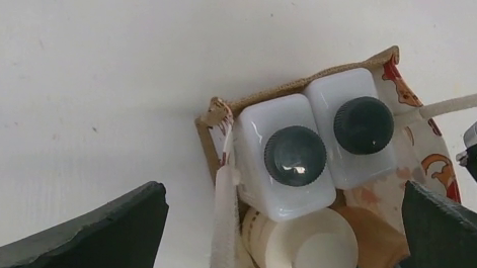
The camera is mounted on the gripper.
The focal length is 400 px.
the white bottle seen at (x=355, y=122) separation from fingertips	104 millimetres
